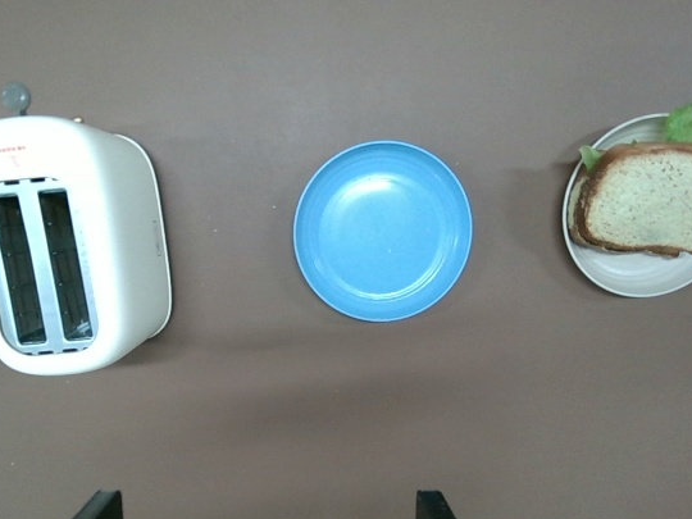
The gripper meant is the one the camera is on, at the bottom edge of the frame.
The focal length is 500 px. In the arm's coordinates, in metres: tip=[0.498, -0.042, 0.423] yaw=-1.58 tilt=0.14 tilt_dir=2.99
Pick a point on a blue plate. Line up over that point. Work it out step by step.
Blue plate: at (382, 227)
Where the gripper would land: (300, 281)
Offset right in the image ≈ 0.094 m
Offset up in the image ≈ 0.062 m
Image right, in the arm's axes = (cos(yaw), sin(yaw)) = (cos(-1.58), sin(-1.58)) = (-0.009, -1.000)
Image up, in the arm's axes = (-sin(yaw), cos(yaw)) = (1.000, -0.009)
Move = offset right · image right + offset up · image up = 0.094 · (-0.009, -1.000) + 0.062 · (1.000, -0.009) = (0.061, -0.095) m
Goal = tip + move = (0.498, -0.042) + (0.061, -0.095) = (0.559, -0.137) m
Length of the move = √(0.061² + (-0.095)²) = 0.113 m
Already lined up (within 0.02 m)? 0.113 ≥ 0.02, so no
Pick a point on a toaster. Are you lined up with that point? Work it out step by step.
Toaster: at (58, 199)
Where the gripper would land: (300, 281)
Offset right in the image ≈ -0.215 m
Offset up in the image ≈ 0.101 m
Image right, in the arm's axes = (cos(yaw), sin(yaw)) = (cos(-1.58), sin(-1.58)) = (-0.009, -1.000)
Image up, in the arm's axes = (-sin(yaw), cos(yaw)) = (1.000, -0.009)
Move = offset right · image right + offset up · image up = -0.215 · (-0.009, -1.000) + 0.101 · (1.000, -0.009) = (0.103, 0.214) m
Goal = tip + move = (0.498, -0.042) + (0.103, 0.214) = (0.601, 0.172) m
Length of the move = √(0.103² + 0.214²) = 0.237 m
Lined up (within 0.02 m)? 0.237 ≥ 0.02, so no
